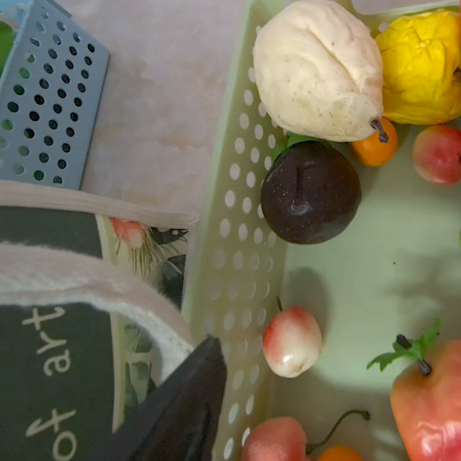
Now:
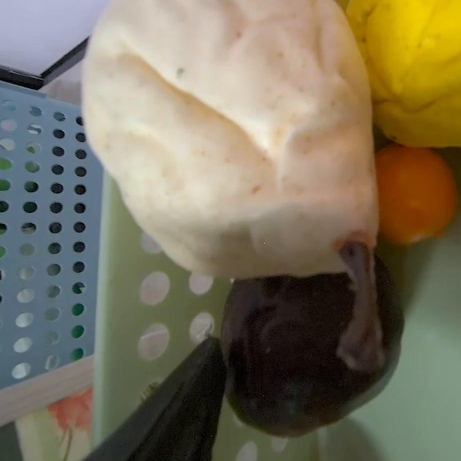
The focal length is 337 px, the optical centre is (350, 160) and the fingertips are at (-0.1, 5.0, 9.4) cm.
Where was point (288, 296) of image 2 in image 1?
[320, 160]
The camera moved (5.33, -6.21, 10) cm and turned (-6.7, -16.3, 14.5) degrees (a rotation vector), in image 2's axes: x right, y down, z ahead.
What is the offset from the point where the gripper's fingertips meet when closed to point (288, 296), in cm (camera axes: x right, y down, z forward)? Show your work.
Same point in image 1: (320, 160)
Lens distortion: small
Corrected for the turn = (320, 160) rotated by (6.7, 16.3, -14.5) degrees = (412, 116)
Shift in y = 116 - 296 = -180 px
Pixels from centre = 116 - 160 = -44 px
Depth = (focal length * move down - pixels from centre * move ahead) / shift = (337 * (-6.21) - (-44) * 10) / (-180) = (-2092.77 - (-440)) / (-180) = -1652.77 / (-180) = 9.2 cm
Right of the camera ≈ -1.7 cm
Down from the camera ≈ 3.5 cm
From the fingertips = (right, down, depth) - fingertips = (-1.7, 3.5, 9.2) - (-0.1, 5.0, 9.4) = (-1.6, -1.5, -0.2) cm
Between the fingers? maybe
